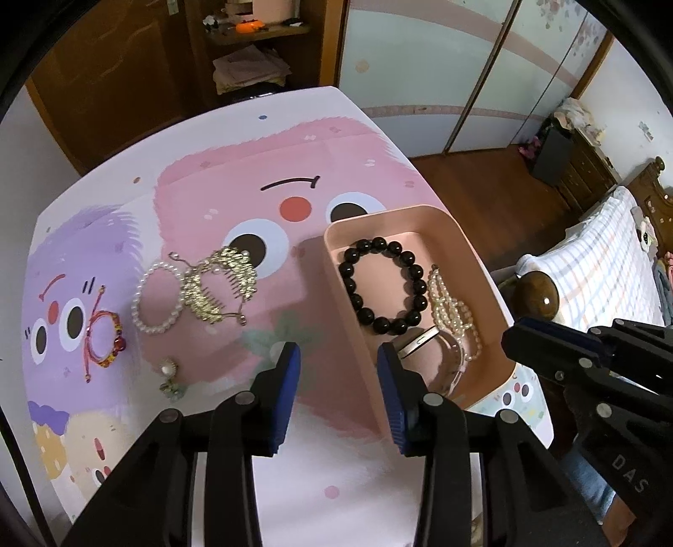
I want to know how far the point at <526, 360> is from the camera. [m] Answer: Maybe 0.095 m.
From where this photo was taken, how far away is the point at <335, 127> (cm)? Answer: About 32.8 cm.
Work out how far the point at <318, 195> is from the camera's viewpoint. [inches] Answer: The depth is 10.8 in.
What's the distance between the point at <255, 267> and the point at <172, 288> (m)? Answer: Looks like 0.090 m.
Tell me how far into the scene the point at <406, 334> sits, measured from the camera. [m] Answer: Estimated at 0.222 m.
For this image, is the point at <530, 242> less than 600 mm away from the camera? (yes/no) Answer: no
